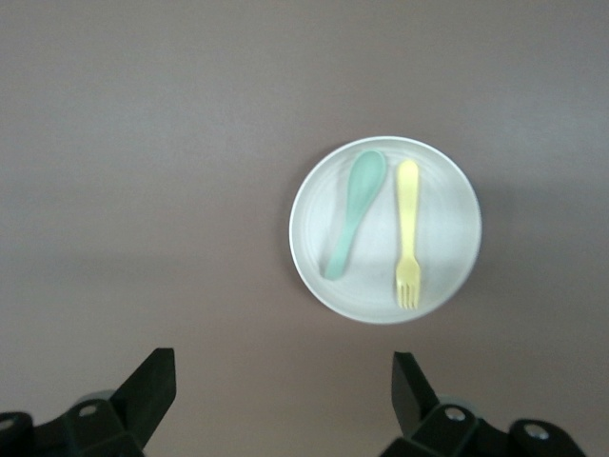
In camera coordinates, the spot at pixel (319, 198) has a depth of forty centimetres.
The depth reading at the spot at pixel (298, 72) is thirty-eight centimetres.
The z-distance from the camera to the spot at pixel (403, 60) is thirty-seven centimetres.
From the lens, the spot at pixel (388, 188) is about forty centimetres away.
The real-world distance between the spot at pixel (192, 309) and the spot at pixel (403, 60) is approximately thirty-six centimetres.
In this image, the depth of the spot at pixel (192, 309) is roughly forty-three centimetres.
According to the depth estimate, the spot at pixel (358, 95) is thirty-eight centimetres from the camera.
